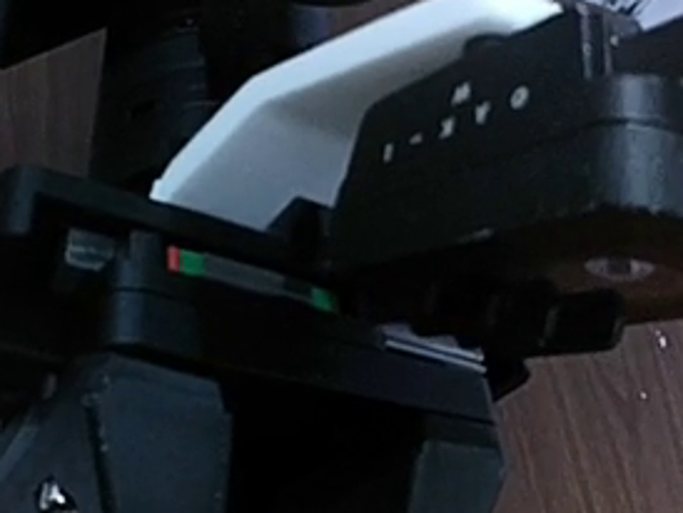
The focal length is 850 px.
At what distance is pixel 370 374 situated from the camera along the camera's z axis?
0.129m

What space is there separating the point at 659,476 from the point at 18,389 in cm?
44.6

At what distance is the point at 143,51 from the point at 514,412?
13.15 inches

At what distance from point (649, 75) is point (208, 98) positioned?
11.2cm

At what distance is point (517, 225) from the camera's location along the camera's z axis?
0.072 metres

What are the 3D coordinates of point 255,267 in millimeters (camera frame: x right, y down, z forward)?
(-13, 2, 128)

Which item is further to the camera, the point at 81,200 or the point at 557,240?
the point at 81,200

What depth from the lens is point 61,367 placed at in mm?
122

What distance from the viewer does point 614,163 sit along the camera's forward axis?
64mm

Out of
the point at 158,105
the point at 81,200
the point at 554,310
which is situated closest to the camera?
the point at 554,310

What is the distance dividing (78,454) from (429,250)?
56mm

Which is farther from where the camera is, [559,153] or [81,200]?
[81,200]

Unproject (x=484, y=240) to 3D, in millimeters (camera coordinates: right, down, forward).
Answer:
(13, -1, 77)

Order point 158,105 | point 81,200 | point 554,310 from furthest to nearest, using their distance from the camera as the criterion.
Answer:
point 158,105, point 81,200, point 554,310

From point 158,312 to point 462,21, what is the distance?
0.186 feet

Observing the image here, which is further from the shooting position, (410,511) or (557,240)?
(410,511)

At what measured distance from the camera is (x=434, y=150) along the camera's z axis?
0.281 feet

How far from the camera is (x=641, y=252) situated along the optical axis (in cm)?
7.4

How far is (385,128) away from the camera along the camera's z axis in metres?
0.095

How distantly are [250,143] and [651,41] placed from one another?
0.203ft

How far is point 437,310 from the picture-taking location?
0.316 ft

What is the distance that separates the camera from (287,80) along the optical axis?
109mm

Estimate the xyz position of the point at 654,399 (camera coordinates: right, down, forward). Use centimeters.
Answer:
(20.2, 9.1, 51.6)
